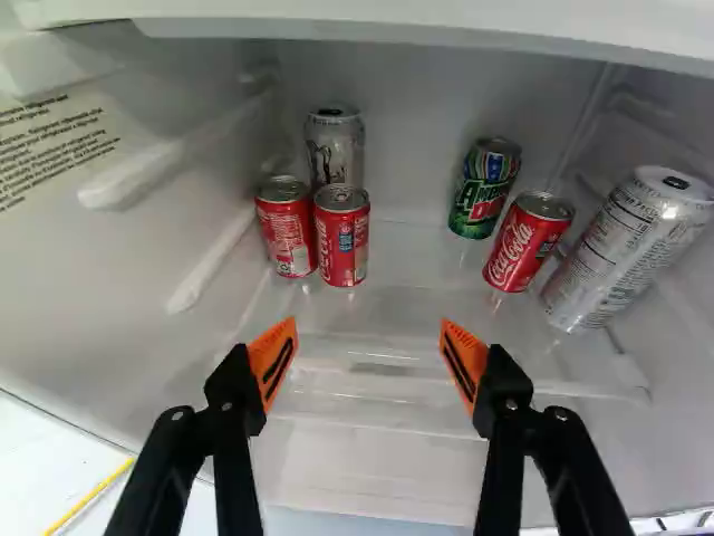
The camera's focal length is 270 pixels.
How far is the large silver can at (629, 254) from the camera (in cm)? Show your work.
Physical size ≈ 6.7 cm
Edge pixels: (592, 219), (654, 277)
Apparent size = √((654 - 592)² + (277 - 219)²) = 85 px
Distance = focal length × physical size / apparent size = 270 × 6.7 / 85 = 21.3 cm
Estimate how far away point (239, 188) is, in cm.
25.3
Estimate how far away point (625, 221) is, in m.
0.198
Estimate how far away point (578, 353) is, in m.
0.275
